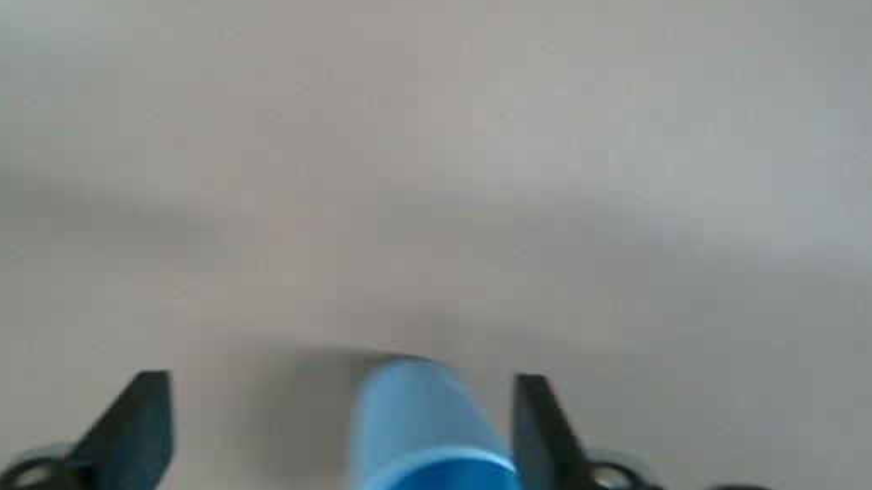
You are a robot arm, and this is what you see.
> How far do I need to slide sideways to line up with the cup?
right by 0.025m
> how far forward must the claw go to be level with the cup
0.082m
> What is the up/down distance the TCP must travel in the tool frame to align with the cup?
down by 0.043m
